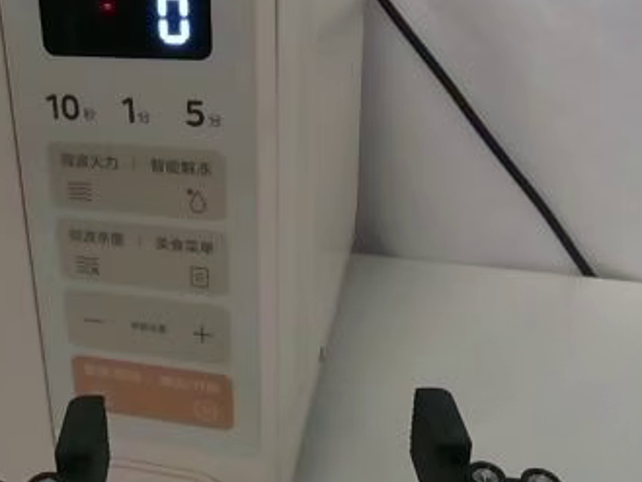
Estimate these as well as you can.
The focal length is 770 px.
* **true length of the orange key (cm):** 6
